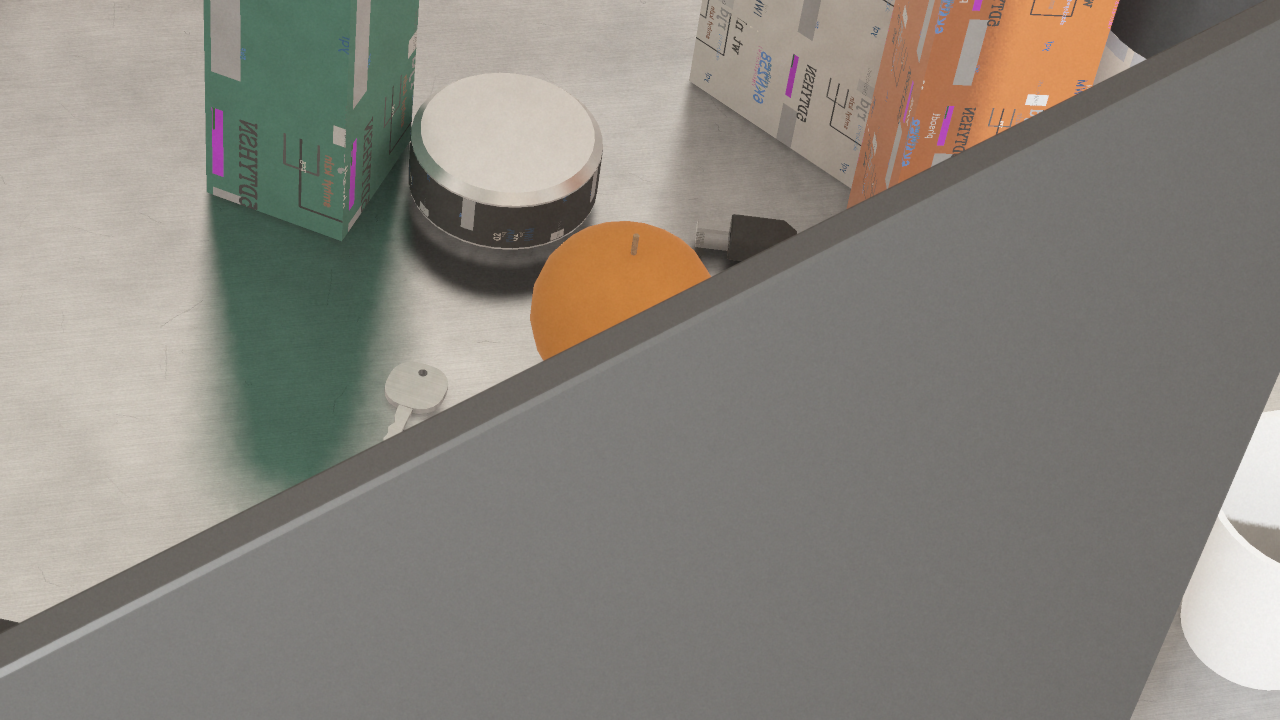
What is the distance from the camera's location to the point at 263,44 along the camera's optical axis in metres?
1.095

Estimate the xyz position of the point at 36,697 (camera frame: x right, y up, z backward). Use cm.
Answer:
(-10.0, -5.6, -43.9)

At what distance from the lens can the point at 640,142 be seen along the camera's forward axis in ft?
4.020

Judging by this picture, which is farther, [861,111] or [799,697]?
[861,111]

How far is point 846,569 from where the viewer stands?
0.620 m

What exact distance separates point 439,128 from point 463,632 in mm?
667

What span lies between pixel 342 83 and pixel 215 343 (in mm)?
122

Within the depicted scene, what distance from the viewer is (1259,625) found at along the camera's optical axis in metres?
1.015

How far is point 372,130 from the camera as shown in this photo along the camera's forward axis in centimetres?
114.7

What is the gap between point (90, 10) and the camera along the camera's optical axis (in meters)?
1.245

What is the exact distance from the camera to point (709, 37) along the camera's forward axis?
1230 mm

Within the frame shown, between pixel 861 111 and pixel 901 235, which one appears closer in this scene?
pixel 901 235

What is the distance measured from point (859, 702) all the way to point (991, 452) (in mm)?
88

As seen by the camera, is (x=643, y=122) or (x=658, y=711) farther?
(x=643, y=122)

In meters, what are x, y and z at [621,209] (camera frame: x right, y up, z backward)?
(-0.008, 0.068, -1.194)

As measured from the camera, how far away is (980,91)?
106.7 centimetres

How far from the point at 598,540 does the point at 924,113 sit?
57.4 centimetres
